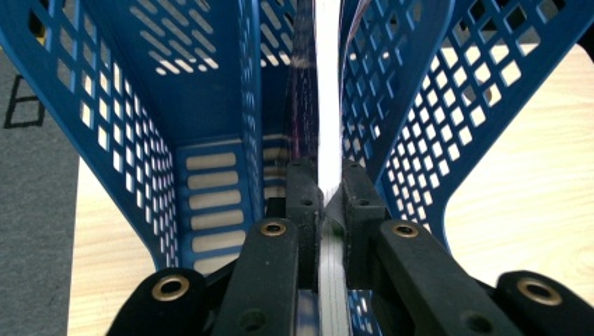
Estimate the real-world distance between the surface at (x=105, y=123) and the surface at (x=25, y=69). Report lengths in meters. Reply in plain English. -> The real-world distance between the surface at (x=105, y=123) and the surface at (x=25, y=69) is approximately 0.064 meters.
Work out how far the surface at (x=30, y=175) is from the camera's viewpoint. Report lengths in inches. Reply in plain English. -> From the lens, the surface at (x=30, y=175) is about 36.8 inches away.
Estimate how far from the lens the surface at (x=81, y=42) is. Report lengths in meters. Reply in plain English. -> In this image, the depth of the surface at (x=81, y=42) is roughly 0.152 meters.
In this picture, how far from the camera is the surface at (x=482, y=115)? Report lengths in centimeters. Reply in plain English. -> In this image, the depth of the surface at (x=482, y=115) is roughly 44.7 centimeters.
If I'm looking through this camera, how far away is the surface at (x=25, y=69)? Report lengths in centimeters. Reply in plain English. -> Seen from the camera, the surface at (x=25, y=69) lies at a depth of 10.7 centimeters.
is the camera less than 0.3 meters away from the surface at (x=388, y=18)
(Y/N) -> Y
